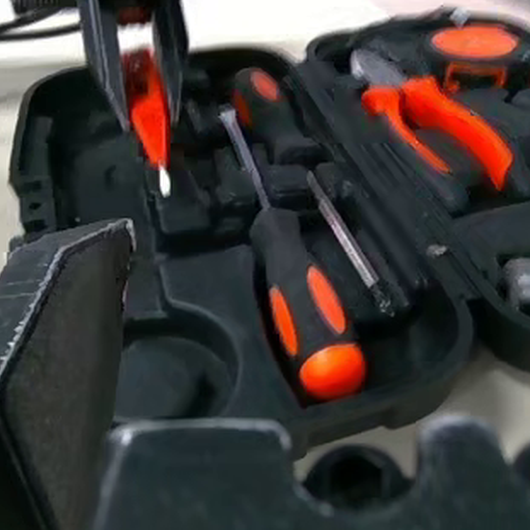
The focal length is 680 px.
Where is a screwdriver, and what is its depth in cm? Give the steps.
Location: (259, 101)
Opposite edges: (250, 131), (291, 105)
Size in the image = √((291 - 250)² + (131 - 105)²) = 49 px
True size ≈ 2.4 cm
Distance from the camera = focal length × true size / size in the image = 680 × 2.4 / 49 = 33.3 cm
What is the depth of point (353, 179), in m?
0.28
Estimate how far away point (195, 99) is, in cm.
35.2
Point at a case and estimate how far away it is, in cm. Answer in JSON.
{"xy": [201, 357], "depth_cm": 21.6}
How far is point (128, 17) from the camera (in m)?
0.30
